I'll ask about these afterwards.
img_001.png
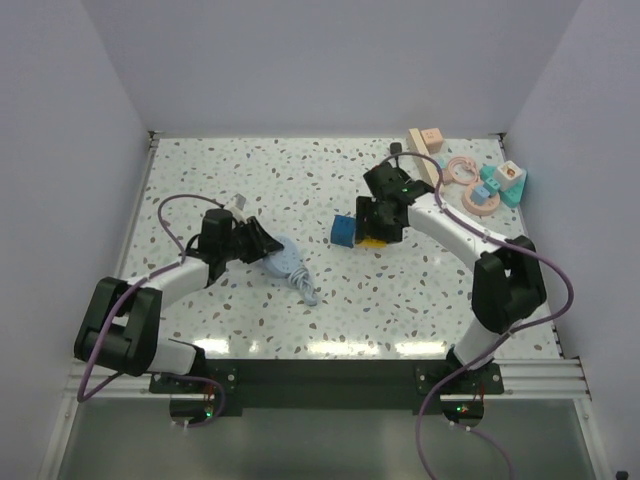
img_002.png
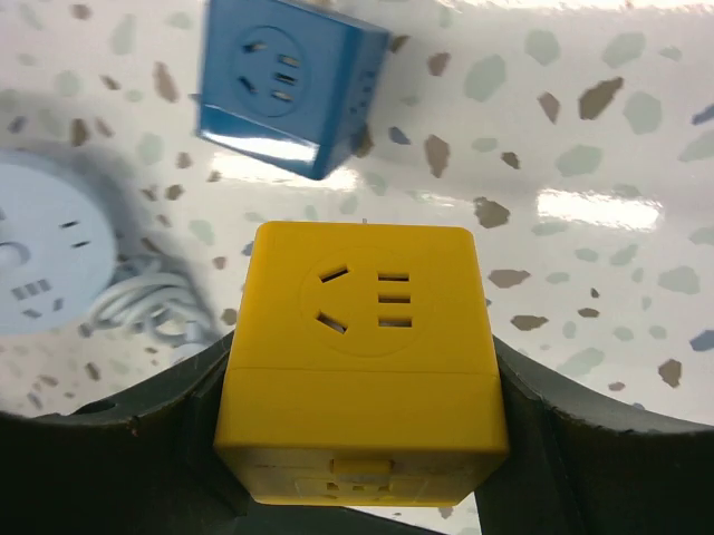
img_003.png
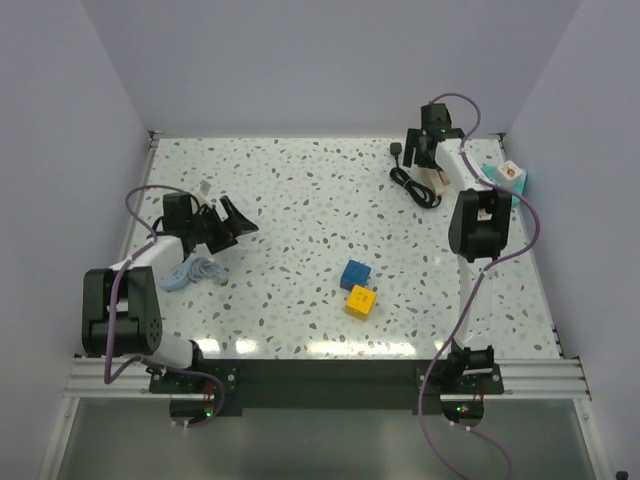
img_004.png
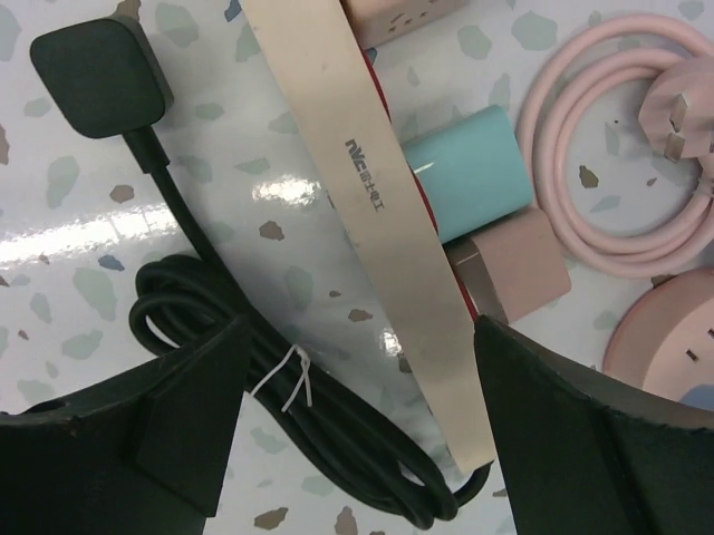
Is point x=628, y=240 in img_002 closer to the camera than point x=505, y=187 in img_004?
no
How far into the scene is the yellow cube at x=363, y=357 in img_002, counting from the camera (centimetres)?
9.4
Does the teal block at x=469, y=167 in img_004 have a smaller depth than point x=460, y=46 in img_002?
yes
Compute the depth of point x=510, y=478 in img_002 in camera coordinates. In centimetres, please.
9.1
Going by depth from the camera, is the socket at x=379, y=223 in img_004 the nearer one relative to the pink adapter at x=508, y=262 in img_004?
yes
